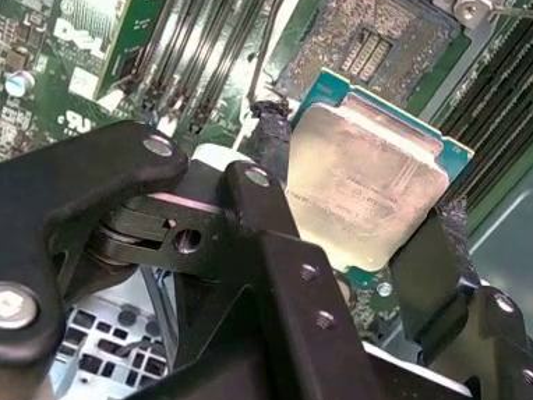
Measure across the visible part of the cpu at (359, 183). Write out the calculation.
Actual size: about 4.1 cm
Edges: (289, 142), (421, 219)
Apparent size = sqrt((421 - 289)^2 + (219 - 142)^2) = 153 px
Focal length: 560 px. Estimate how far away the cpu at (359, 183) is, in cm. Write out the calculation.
Depth = focal length * actual size / apparent size = 560 * 4.1 / 153 = 15.0 cm
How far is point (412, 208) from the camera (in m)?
0.15
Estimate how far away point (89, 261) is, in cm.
9.9
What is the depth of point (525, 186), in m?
0.24
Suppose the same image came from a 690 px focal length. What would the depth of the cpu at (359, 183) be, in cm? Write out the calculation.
Depth = focal length * actual size / apparent size = 690 * 4.1 / 153 = 18.5 cm
